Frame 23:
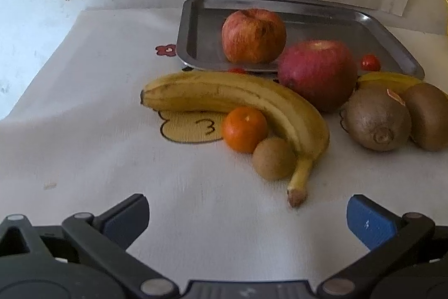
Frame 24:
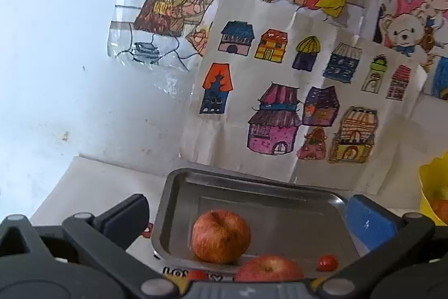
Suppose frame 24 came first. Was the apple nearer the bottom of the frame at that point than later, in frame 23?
yes
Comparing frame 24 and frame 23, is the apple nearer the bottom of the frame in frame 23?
no
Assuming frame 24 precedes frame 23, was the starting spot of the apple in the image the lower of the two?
yes
